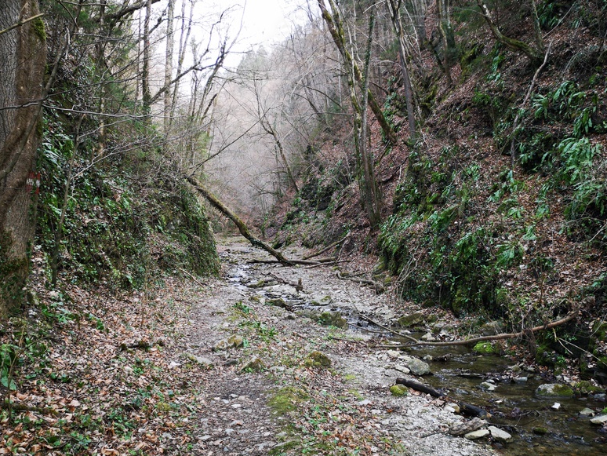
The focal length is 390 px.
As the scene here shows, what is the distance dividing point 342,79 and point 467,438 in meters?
21.1

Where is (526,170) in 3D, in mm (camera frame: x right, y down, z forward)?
(5808, -1488, 9980)

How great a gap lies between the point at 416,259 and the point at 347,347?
14.2 feet

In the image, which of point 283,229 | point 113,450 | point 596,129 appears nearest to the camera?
point 113,450

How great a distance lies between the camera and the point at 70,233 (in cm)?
726

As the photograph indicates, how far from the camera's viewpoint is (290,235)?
26914mm

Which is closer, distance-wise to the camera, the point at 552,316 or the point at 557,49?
the point at 552,316

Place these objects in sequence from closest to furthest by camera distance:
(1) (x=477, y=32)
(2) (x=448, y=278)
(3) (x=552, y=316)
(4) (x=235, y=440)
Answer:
(4) (x=235, y=440), (3) (x=552, y=316), (2) (x=448, y=278), (1) (x=477, y=32)

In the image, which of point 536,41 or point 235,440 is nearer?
point 235,440

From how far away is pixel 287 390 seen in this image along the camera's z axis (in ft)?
18.6

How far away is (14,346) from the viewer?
423cm

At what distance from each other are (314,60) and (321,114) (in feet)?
18.1

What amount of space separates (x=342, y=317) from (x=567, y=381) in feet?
18.1

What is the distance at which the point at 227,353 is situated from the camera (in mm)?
7106

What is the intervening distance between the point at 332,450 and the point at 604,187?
22.5 feet

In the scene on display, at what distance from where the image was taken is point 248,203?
38886 millimetres

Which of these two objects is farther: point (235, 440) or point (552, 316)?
point (552, 316)

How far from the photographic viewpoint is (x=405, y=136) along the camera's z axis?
722 inches

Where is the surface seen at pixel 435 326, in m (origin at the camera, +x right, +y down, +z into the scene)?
(3.18, 2.37, 9.28)

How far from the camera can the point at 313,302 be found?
41.6ft

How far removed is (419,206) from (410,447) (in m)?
9.95

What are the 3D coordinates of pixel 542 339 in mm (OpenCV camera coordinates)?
(4378, 2040, 6994)

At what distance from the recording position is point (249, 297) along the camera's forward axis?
12.7 metres
